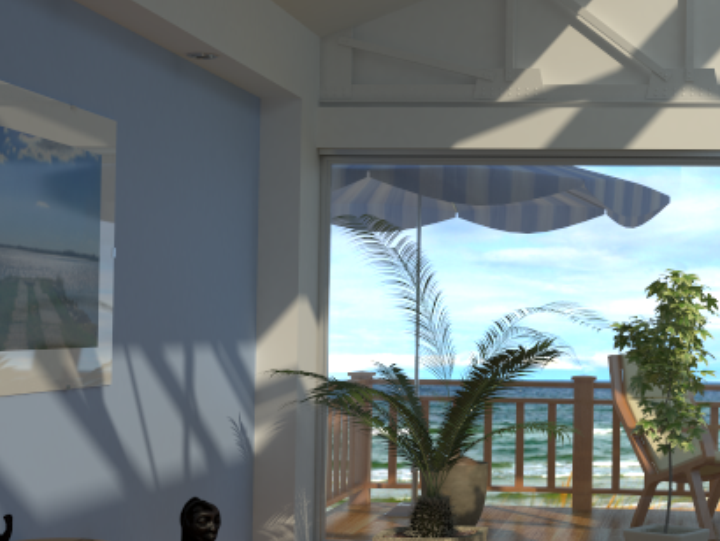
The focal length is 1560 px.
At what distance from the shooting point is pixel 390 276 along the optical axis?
25.6ft

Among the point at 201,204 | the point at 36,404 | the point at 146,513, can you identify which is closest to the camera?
the point at 36,404

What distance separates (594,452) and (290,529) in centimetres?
151

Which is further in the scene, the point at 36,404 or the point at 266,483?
the point at 266,483

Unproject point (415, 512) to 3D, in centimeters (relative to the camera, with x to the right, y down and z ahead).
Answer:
(24, 104, 670)

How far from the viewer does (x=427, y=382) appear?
25.4ft

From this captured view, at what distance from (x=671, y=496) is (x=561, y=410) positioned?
2.25ft

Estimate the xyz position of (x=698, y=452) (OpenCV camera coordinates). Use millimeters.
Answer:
(1643, 886, 7454)

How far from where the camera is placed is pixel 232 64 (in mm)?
6542

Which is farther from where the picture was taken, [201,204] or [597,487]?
[597,487]

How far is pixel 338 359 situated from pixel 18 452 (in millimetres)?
3061

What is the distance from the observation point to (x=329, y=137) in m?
7.76

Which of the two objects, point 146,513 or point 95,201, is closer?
point 95,201

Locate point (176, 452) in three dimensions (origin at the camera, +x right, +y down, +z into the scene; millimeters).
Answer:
(-732, 733, 6386)

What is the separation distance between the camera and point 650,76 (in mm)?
7539

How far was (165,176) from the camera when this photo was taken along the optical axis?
623 centimetres

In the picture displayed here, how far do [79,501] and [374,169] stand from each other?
2.93 metres

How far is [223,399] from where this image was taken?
701 cm

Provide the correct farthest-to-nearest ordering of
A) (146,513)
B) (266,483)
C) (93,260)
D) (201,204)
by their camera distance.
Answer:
(266,483)
(201,204)
(146,513)
(93,260)

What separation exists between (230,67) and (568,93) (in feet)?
5.94

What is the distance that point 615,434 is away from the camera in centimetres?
754

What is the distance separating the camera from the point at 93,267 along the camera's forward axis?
5496 millimetres

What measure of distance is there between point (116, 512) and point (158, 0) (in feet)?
6.00
